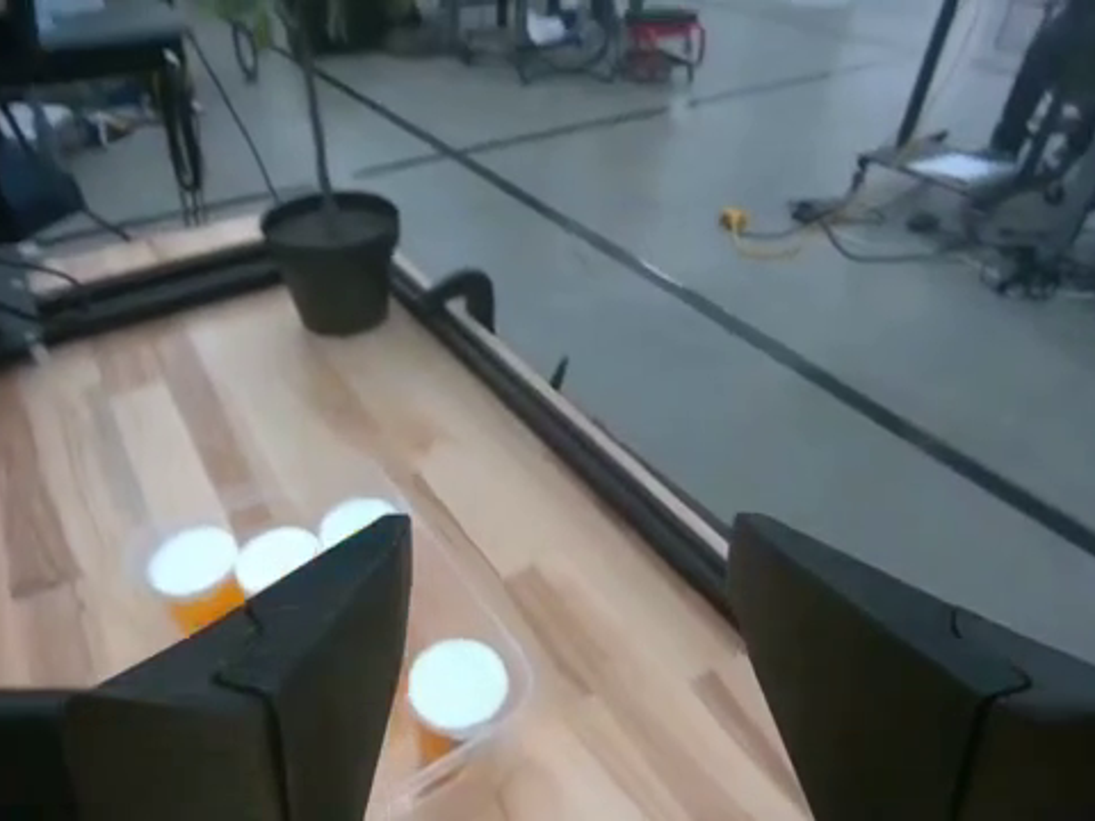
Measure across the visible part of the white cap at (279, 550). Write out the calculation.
True size ≈ 4.1 cm
Edge pixels: (237, 576), (308, 533)
Size in pixels = √((308 - 237)² + (576 - 533)²) = 83 px
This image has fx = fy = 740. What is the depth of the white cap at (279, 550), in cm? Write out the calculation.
Distance from the camera = focal length × true size / size in pixels = 740 × 4.1 / 83 = 36.6 cm
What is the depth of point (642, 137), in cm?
364.7
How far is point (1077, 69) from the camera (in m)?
2.441
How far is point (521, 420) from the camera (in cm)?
58.4
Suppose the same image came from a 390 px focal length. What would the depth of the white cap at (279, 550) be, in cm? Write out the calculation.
Distance from the camera = focal length × true size / size in pixels = 390 × 4.1 / 83 = 19.3 cm
